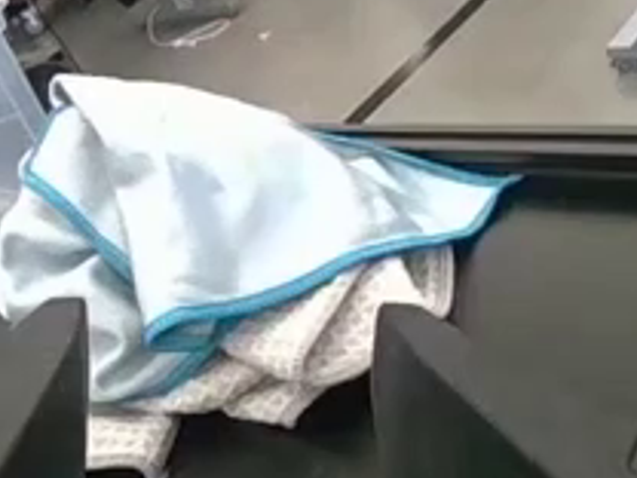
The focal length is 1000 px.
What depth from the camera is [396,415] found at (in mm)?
101

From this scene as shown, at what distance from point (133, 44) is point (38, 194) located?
392.1 cm

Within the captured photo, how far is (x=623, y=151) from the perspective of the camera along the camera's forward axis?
1.371 feet

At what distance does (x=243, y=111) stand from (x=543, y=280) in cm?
13.9

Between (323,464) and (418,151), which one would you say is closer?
(323,464)

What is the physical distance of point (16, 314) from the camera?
0.399 metres

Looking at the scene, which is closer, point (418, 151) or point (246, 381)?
point (246, 381)

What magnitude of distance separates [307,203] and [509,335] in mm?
91

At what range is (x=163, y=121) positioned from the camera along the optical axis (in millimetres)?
408

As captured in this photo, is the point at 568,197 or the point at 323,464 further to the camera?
the point at 568,197

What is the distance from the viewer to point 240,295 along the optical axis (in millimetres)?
371

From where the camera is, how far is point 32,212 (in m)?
0.411

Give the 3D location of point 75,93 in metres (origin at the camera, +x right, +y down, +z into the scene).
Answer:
(-0.106, -0.063, 0.416)

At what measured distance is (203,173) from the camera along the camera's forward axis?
395mm

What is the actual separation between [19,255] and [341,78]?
2570mm

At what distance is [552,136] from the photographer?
448 millimetres

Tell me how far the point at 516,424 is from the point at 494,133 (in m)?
0.398

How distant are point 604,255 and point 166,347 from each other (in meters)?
0.167

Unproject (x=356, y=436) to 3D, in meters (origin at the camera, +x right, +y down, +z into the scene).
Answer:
(0.012, 0.070, 0.365)

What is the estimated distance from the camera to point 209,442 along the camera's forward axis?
0.394 meters

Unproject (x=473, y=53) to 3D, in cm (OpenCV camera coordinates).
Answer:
(39.1, -48.7, 266.6)
